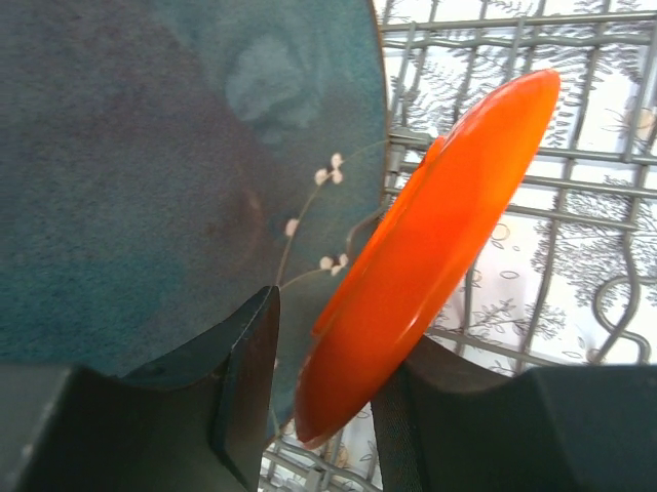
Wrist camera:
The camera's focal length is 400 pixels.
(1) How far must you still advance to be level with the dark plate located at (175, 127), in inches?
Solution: To be level with the dark plate located at (175, 127), the gripper must still advance 1.0in.
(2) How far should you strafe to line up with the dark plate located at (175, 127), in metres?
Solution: Seen from the wrist camera, the dark plate located at (175, 127) is offset from the fingertips by 0.043m to the left.
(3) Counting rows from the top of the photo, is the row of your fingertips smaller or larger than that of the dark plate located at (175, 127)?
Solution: The row number is larger for the fingertips.
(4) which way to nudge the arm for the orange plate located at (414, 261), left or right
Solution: Relative to the end effector, the orange plate located at (414, 261) falls on the right.
